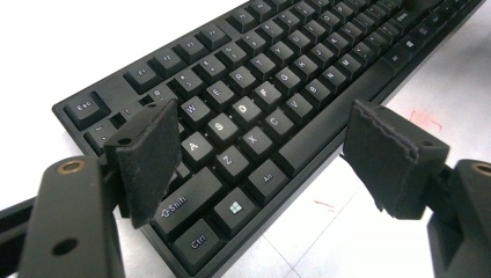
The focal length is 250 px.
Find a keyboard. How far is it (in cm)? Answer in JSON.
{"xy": [264, 74], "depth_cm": 16.5}
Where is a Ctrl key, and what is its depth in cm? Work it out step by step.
Pixel: (198, 244)
Edge pixels: (184, 234), (209, 260)
Apparent span = √((209 - 184)² + (260 - 234)²) = 36 px
Real span ≈ 1.7 cm
Depth = focal length × real span / apparent span = 250 × 1.7 / 36 = 11.8 cm
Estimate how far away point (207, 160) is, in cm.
14.0
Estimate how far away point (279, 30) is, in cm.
18.3
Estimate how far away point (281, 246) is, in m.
0.139
